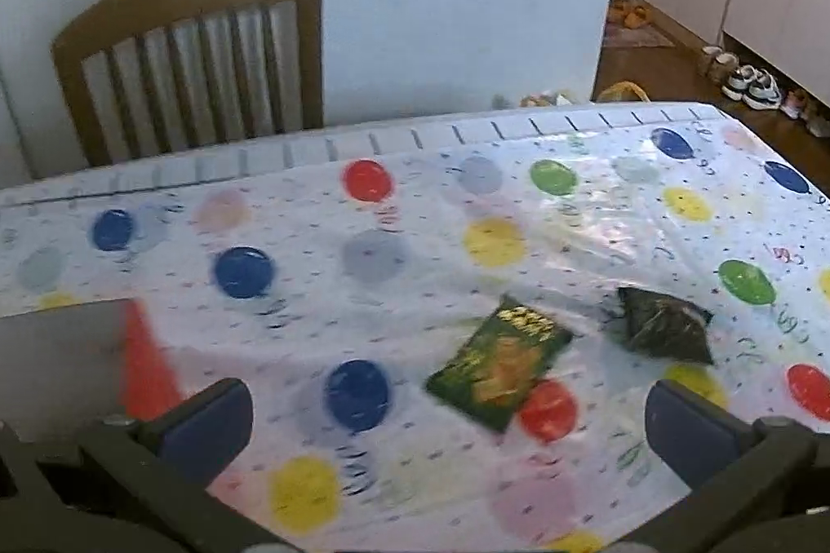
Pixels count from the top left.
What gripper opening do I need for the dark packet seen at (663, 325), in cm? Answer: 4.1
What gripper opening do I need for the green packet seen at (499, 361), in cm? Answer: 4.9
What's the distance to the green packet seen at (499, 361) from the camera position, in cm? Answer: 35.0
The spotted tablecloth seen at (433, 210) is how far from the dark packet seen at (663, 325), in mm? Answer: 195
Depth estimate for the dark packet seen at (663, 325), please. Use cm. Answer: 35.9
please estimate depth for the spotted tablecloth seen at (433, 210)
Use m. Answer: 0.464
